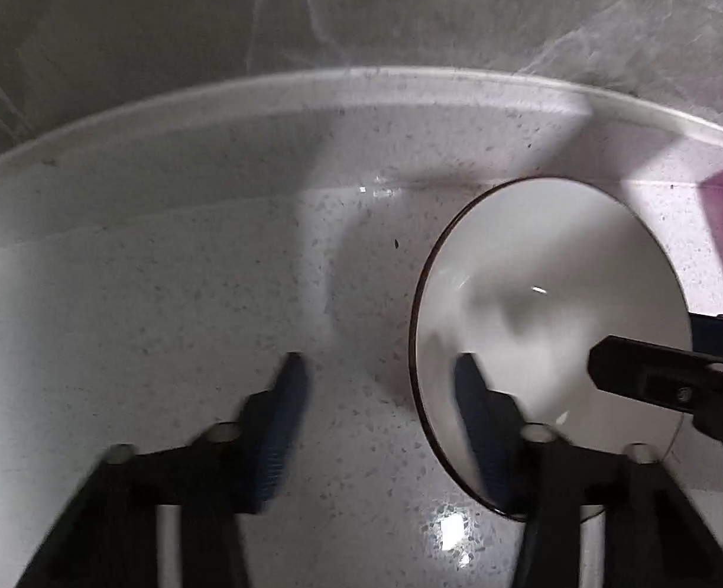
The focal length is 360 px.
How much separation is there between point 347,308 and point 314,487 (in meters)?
0.06

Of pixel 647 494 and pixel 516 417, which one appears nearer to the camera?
pixel 647 494

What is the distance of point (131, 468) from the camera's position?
0.223 ft

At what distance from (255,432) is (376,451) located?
1.65 inches

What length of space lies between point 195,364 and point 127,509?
0.07 m

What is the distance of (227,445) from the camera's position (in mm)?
80

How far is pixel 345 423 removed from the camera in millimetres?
112

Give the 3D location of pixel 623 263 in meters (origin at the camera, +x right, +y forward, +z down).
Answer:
(0.114, 0.130, -0.012)

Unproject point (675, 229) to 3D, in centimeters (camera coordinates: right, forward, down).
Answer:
(22.1, 18.4, -4.3)

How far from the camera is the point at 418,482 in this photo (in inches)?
4.20

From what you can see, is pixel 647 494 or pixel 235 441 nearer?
pixel 647 494

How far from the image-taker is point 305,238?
148mm

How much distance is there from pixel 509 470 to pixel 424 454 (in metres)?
0.04

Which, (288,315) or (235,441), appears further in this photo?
(288,315)

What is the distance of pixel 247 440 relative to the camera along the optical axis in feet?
0.27

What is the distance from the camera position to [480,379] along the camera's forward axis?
9.9 cm

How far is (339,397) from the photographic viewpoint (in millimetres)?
115

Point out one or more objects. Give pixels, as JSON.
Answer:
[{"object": "speckled white counter", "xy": [153, 305]}, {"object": "small white bowl", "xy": [550, 329]}]
